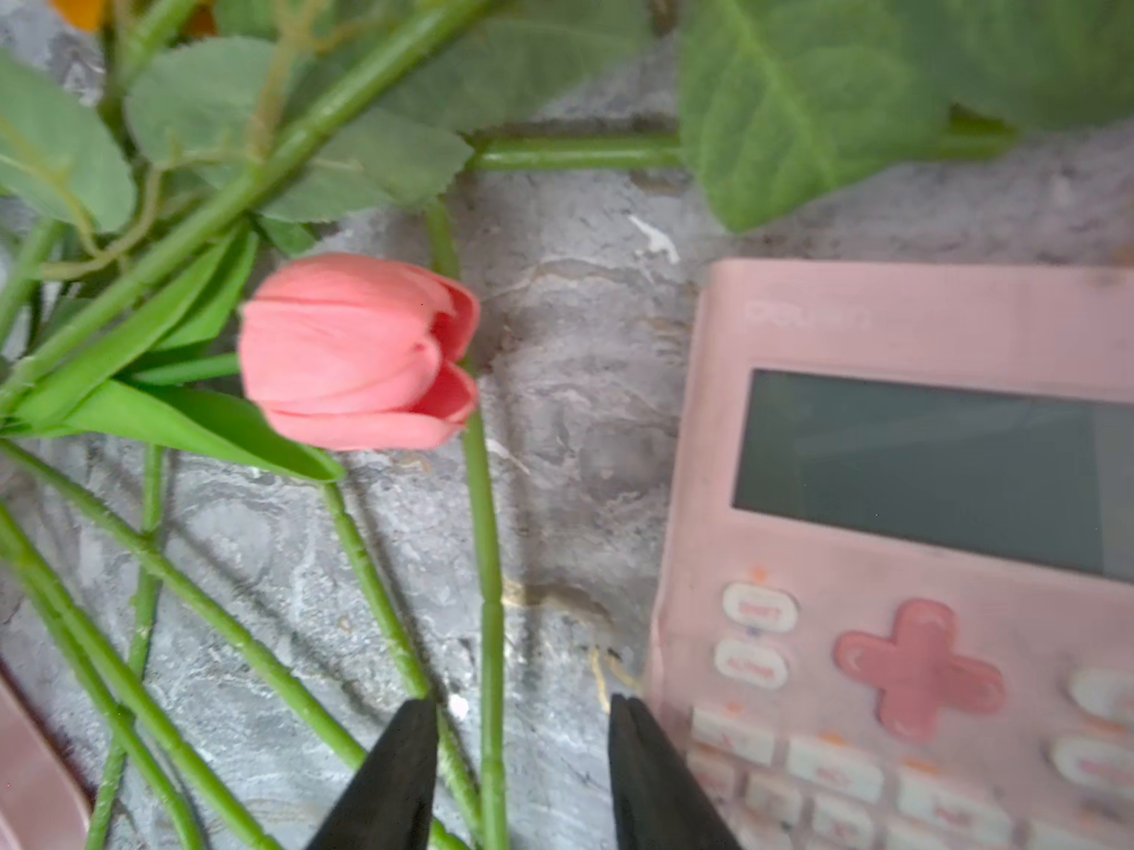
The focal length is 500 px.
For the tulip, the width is 4.3cm.
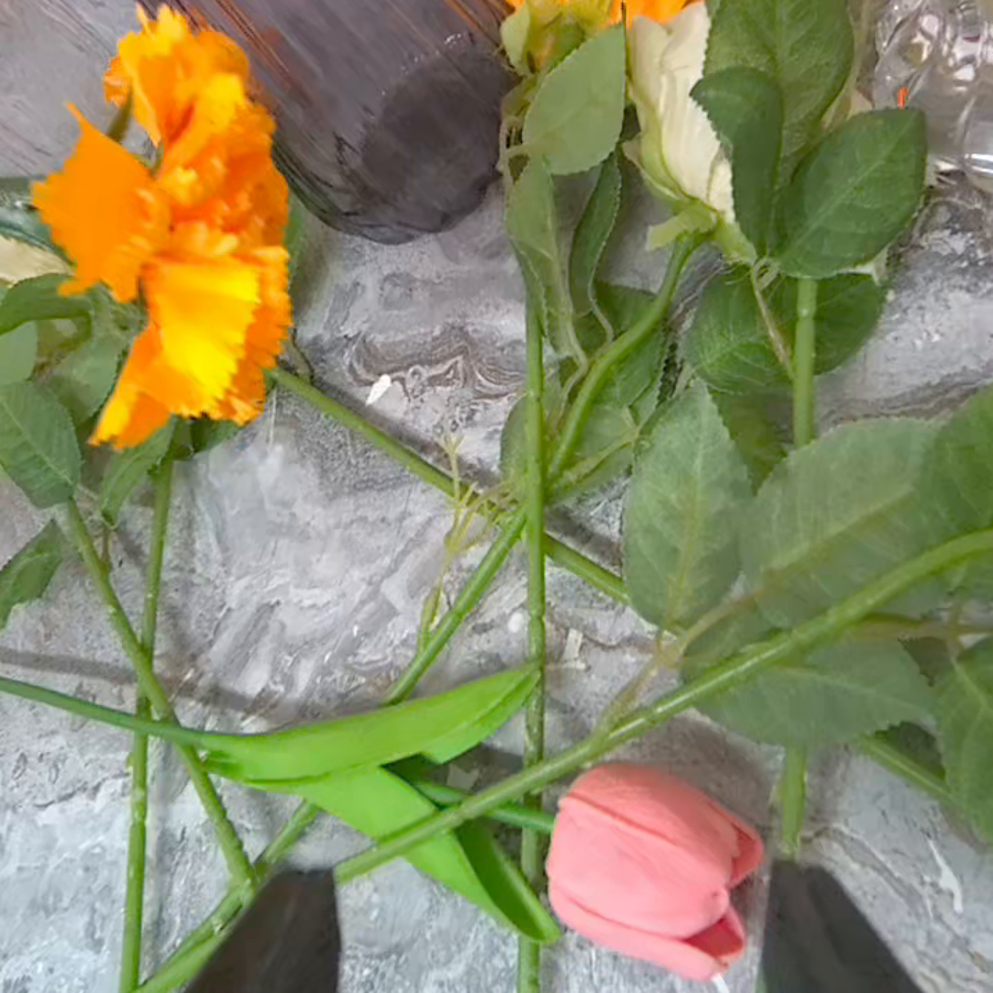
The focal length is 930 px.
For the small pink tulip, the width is 4.2cm.
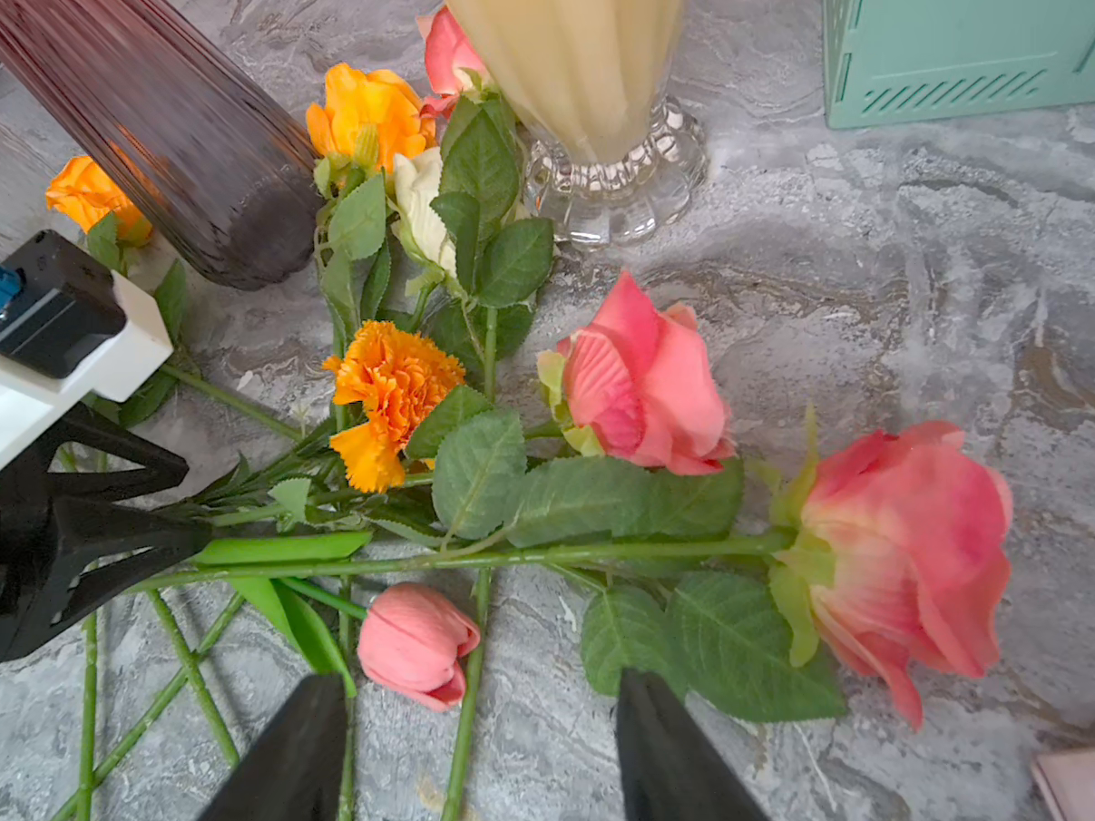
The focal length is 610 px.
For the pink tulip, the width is 3.9cm.
